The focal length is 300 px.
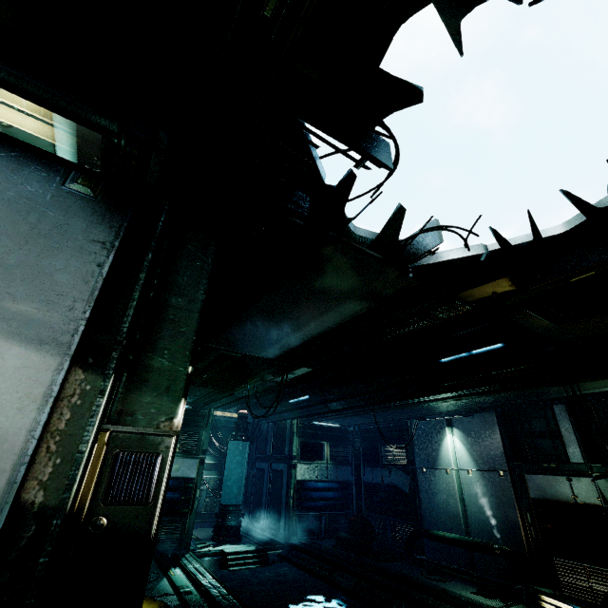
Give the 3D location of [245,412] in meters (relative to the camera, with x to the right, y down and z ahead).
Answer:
(-2.61, 4.85, 13.56)

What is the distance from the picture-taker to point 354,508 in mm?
12930

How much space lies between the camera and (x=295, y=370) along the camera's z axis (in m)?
6.57

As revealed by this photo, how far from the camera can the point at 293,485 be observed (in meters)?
12.2

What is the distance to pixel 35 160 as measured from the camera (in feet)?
4.76

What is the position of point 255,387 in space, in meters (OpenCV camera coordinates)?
(-1.24, 2.11, 7.72)

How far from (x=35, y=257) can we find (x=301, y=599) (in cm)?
1112

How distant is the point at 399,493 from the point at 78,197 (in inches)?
548

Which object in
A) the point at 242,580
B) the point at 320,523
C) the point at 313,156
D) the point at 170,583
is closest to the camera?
the point at 313,156

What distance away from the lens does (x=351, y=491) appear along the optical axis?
13.8m

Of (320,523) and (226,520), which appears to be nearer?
(226,520)

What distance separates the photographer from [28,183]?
140cm

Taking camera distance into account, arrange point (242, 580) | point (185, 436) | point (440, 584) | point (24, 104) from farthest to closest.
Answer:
point (185, 436) → point (242, 580) → point (440, 584) → point (24, 104)

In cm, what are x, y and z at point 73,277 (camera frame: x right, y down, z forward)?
(-102, -12, 135)

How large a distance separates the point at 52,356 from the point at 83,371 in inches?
4.8

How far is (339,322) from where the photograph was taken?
4316 millimetres

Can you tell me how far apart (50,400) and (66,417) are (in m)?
0.09

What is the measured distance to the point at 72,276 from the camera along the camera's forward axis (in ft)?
4.43

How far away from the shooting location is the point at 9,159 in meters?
1.39

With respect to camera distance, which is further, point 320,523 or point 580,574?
point 320,523

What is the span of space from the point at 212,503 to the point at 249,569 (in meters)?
4.71

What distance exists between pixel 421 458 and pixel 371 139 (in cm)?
1240

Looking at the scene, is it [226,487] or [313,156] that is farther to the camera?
[226,487]
